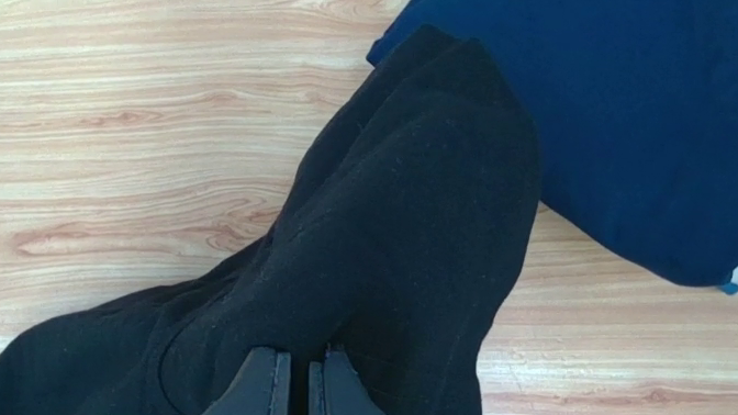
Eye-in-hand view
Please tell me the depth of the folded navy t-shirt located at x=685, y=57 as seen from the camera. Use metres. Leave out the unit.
0.381

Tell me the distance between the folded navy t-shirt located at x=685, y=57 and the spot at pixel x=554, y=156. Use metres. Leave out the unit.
0.082

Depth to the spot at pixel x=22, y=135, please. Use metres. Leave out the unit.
0.457

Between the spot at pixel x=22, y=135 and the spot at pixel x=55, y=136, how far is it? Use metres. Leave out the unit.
0.023

